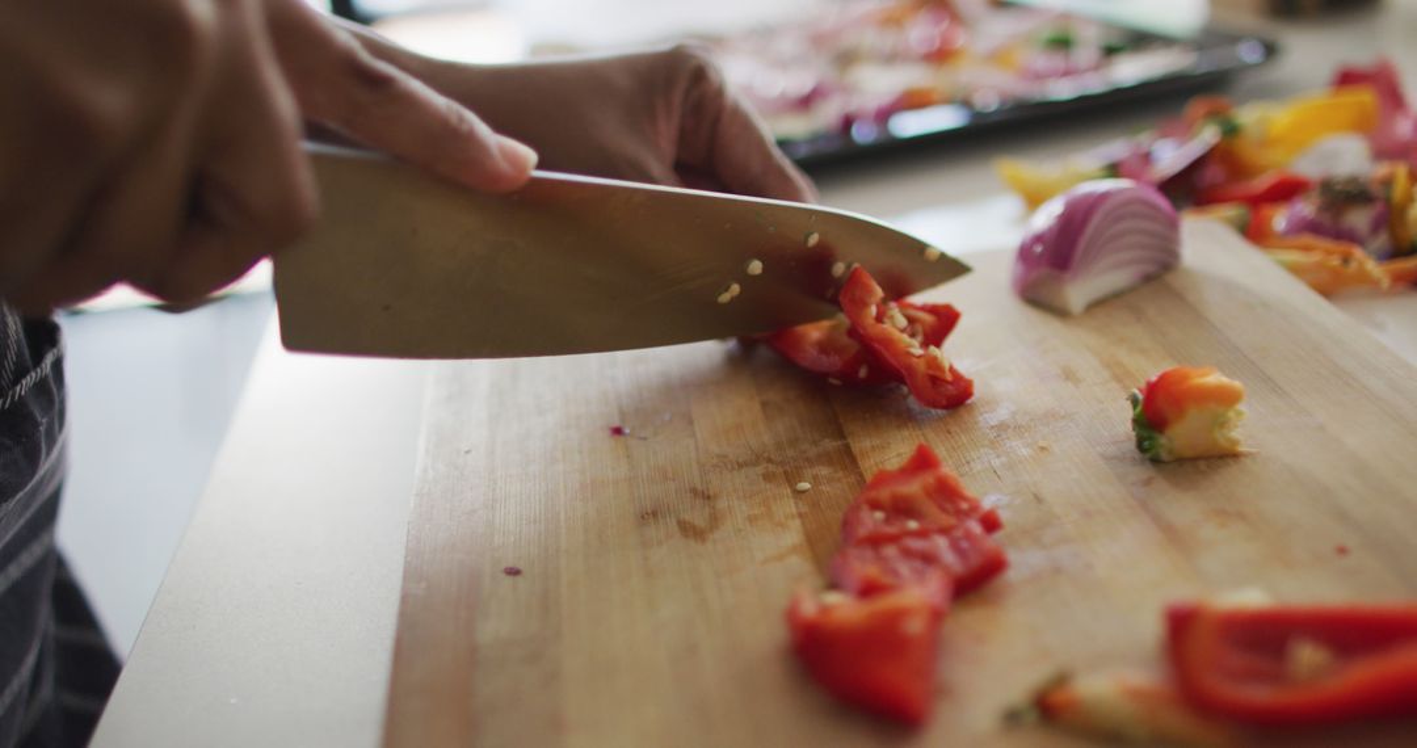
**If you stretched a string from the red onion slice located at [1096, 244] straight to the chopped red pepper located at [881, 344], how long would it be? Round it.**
9 cm

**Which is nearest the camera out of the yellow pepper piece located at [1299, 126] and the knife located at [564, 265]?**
the knife

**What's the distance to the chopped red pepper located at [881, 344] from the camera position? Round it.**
50 cm

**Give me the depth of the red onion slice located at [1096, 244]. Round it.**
55 cm

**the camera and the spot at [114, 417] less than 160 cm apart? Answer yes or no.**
yes

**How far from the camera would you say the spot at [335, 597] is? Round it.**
47 cm

